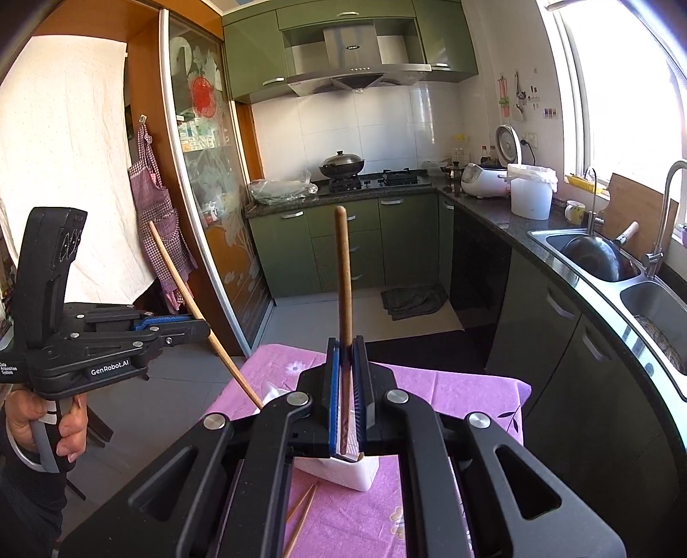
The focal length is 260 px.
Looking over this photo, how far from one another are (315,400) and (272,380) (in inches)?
19.62

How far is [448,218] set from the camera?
149.3cm

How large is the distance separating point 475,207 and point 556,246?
49.6 cm

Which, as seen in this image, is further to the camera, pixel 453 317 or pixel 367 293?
pixel 367 293

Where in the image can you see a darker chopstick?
(344, 275)

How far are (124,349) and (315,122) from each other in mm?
2190

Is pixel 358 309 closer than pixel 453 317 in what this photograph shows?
No

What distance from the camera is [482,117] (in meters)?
1.46

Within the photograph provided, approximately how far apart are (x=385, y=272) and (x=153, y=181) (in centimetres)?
161.1

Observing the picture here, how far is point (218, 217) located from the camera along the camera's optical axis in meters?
1.37

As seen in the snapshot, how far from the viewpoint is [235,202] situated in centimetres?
158.3

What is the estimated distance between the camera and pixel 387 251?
5.993 feet

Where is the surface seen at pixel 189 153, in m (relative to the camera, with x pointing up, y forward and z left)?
(0.666, 1.079, 0.776)

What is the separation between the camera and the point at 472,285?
1.26 meters

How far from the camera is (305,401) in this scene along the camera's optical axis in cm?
7.9

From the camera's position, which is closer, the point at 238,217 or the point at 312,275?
the point at 238,217

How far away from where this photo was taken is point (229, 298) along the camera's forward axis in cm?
142.0

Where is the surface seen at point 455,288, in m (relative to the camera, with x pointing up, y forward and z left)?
(-0.030, 1.553, -0.718)
